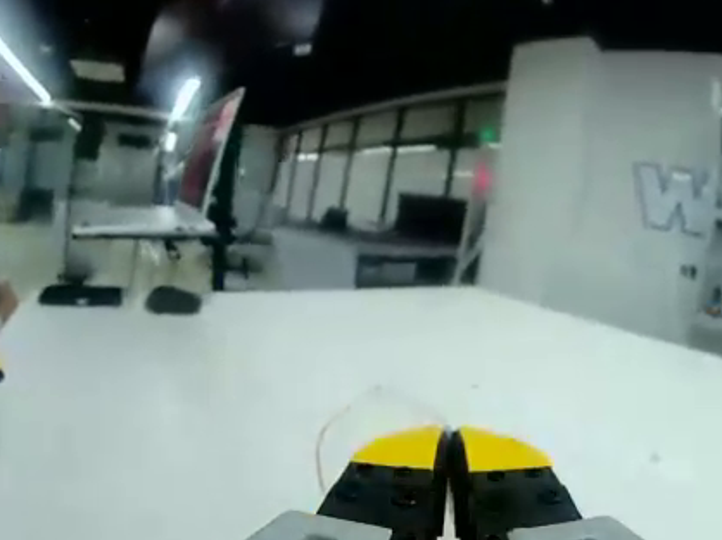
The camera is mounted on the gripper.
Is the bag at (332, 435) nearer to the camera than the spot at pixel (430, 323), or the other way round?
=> That would be the bag at (332, 435).
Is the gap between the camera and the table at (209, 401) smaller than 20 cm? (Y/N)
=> N
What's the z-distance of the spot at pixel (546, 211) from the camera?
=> 320.4 cm, roughly.
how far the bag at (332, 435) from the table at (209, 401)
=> I get 12.7 cm.
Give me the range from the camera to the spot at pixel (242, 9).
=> It's about 56.5 cm away.
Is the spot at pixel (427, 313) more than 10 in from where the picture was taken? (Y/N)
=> Y
